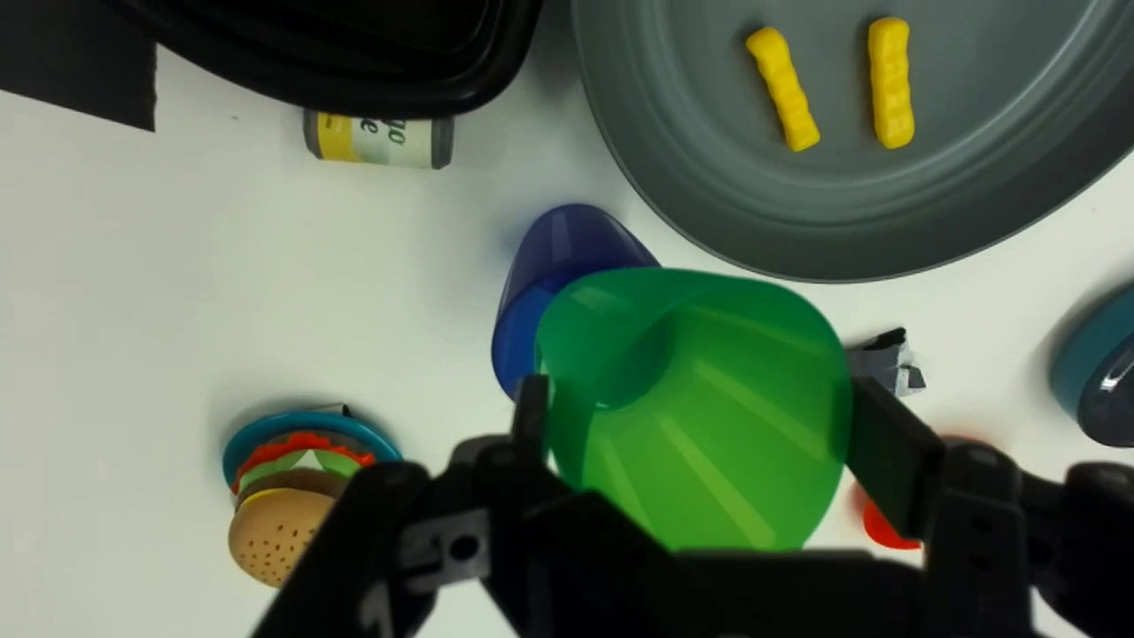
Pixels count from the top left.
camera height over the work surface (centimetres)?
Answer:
Approximately 27.7 cm.
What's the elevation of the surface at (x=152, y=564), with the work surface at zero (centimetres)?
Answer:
Approximately 0.0 cm.
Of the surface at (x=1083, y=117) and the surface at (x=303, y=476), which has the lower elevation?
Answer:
The surface at (x=1083, y=117).
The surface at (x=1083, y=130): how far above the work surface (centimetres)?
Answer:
Approximately 2.4 cm.
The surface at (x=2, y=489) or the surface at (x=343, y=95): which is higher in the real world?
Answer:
The surface at (x=343, y=95).
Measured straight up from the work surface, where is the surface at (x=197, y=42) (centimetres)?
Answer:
Approximately 3.4 cm.
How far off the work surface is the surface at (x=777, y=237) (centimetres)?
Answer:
Approximately 1.7 cm.
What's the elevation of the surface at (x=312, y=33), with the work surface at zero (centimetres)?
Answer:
Approximately 1.8 cm.
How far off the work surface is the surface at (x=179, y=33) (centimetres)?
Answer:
Approximately 3.4 cm.
